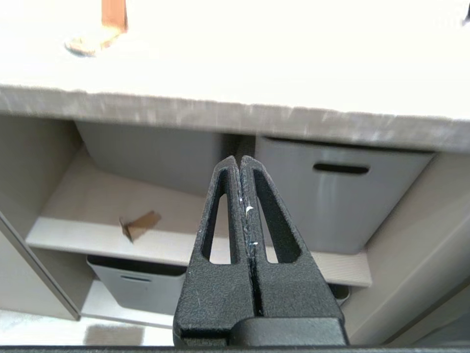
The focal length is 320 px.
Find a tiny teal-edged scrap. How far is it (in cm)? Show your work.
Pixel: (138, 225)
Endpoints: (122, 231), (157, 222)
Apparent size = sqrt((157 - 122)^2 + (231 - 222)^2) = 36 px
Actual size ≈ 7.8 cm
Depth = focal length * actual size / apparent size = 320 * 7.8 / 36 = 69.3 cm
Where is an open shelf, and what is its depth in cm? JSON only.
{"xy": [104, 240], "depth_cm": 66.9}
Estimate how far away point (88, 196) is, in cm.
74.8
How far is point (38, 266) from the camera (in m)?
0.725
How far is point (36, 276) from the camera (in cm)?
74.1
